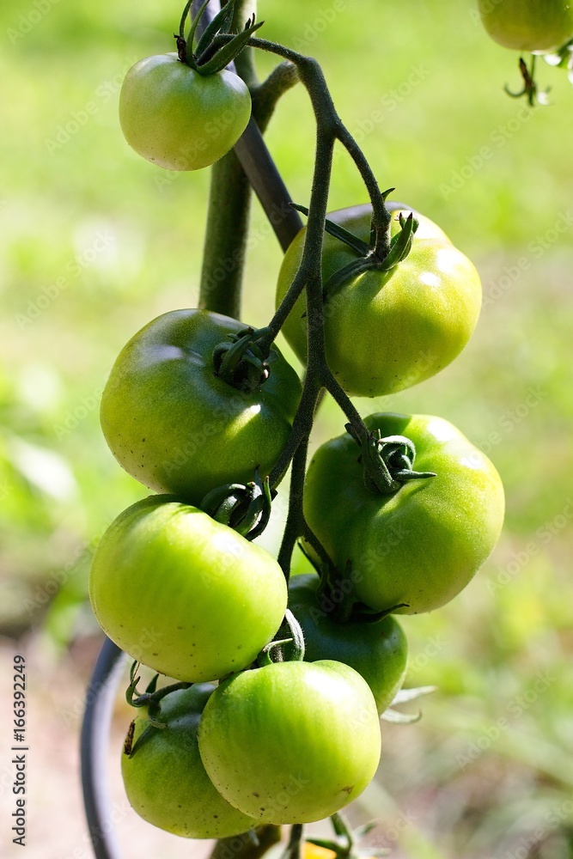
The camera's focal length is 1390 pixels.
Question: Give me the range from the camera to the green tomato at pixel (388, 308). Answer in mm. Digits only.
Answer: 470

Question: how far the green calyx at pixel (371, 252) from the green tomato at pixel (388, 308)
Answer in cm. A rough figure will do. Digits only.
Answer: 2

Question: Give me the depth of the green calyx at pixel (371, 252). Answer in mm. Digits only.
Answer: 479

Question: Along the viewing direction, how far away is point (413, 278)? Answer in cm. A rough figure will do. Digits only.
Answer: 48

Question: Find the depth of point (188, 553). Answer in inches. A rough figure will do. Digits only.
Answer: 17

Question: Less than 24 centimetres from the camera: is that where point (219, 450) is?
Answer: Nope

